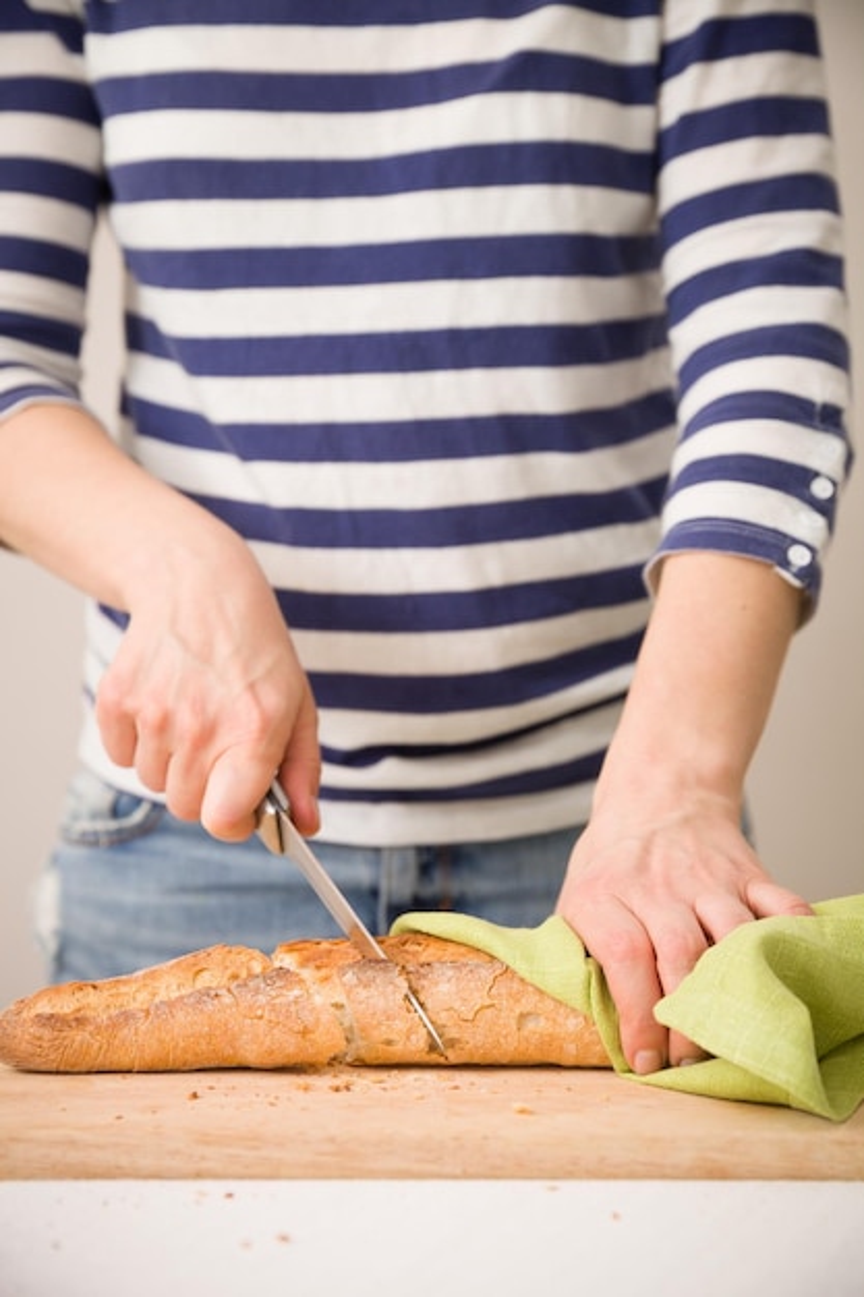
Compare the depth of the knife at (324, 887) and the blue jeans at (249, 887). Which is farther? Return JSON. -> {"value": "blue jeans"}
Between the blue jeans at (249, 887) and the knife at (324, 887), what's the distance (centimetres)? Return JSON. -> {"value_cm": 19.7}
